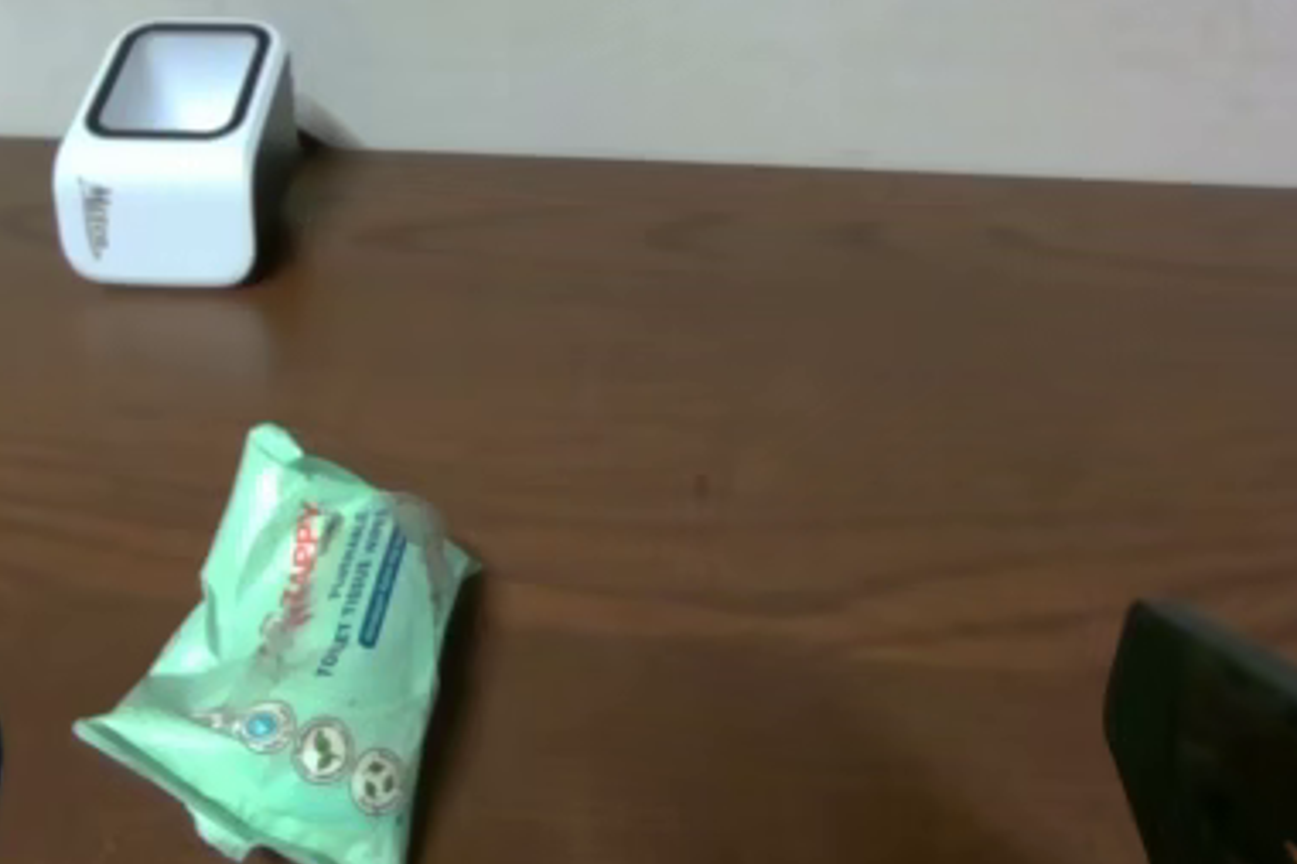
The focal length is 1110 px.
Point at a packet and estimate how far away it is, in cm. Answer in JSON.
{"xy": [274, 715], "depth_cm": 24.4}
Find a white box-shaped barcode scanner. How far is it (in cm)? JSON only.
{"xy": [182, 138], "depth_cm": 46.4}
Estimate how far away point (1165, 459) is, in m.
0.373
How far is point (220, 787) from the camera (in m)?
0.233
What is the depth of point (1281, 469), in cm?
36.7
